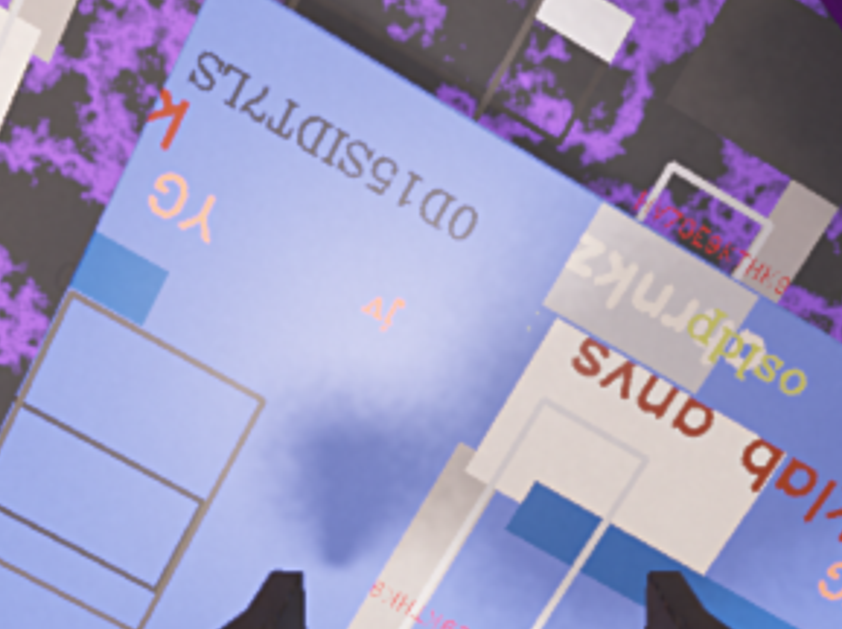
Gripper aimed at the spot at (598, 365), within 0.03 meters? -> no
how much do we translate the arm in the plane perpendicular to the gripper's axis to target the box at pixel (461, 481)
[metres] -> left by 0.003 meters, up by 0.018 meters
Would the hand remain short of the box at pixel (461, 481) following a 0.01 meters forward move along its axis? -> yes
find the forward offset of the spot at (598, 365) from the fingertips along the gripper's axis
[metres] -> 0.028 meters
